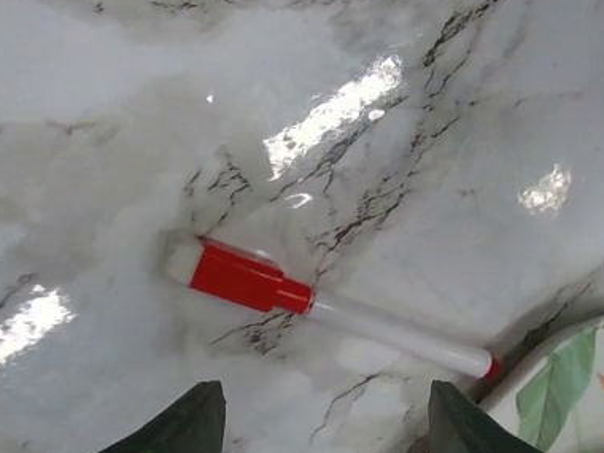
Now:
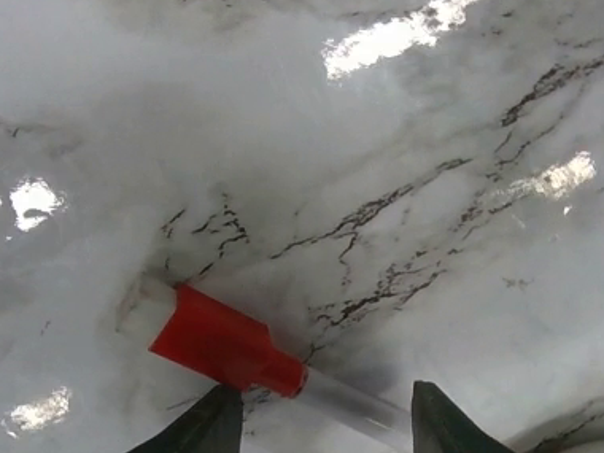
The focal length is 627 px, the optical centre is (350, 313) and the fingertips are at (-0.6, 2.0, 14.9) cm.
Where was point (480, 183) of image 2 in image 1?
[419, 114]
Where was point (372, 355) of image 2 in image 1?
[367, 271]
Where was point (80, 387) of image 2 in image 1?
[141, 333]
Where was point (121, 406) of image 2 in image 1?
[175, 346]
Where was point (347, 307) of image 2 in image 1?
[338, 233]
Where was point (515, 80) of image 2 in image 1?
[426, 29]
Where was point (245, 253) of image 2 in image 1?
[251, 200]
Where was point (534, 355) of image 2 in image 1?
[499, 253]
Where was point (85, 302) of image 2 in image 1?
[135, 260]
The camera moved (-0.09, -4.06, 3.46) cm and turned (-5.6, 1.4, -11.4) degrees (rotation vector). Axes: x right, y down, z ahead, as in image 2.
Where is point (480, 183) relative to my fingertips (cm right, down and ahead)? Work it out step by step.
Match in image 1: (419, 114)
Lens distortion: small
Without the rotation = (419, 114) rotated by (5.6, -1.4, 11.4) degrees = (451, 62)
Disparity in y = 62 - 183 = -121 px
Pixels from centre = 62 - 313 = -251 px
Depth = (focal length × move down - pixels from centre × move ahead) / disparity = (627 × (-4.06) - (-251) × 3.46) / (-121) = (-2545.62 - (-868.46)) / (-121) = -1677.16 / (-121) = 13.9 cm
Right of the camera = (x - centre x) × depth / focal length = (480 - 350) × 13.9 / 627 = 2.9 cm
Down from the camera = (y - centre y) × depth / focal length = (183 - 313) × 13.9 / 627 = -2.9 cm
Offset = (right, down, depth) - fingertips = (2.9, -2.9, 13.9) - (-0.6, 2.0, 14.9) = (3.5, -4.9, -1.0) cm
Between the fingers? no
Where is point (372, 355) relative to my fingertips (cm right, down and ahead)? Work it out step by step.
Match in image 1: (367, 271)
Lens distortion: small
Without the rotation = (367, 271) rotated by (5.6, -1.4, 11.4) degrees = (366, 212)
Disparity in y = 212 - 355 = -143 px
Pixels from centre = 212 - 313 = -101 px
Depth = (focal length × move down - pixels from centre × move ahead) / disparity = (627 × (-4.06) - (-101) × 3.46) / (-143) = (-2545.62 - (-349.46)) / (-143) = -2196.16 / (-143) = 15.4 cm
Right of the camera = (x - centre x) × depth / focal length = (372 - 350) × 15.4 / 627 = 0.5 cm
Down from the camera = (y - centre y) × depth / focal length = (355 - 313) × 15.4 / 627 = 1.0 cm
Offset = (right, down, depth) - fingertips = (0.5, 1.0, 15.4) - (-0.6, 2.0, 14.9) = (1.1, -1.0, 0.5) cm
Between the fingers? maybe
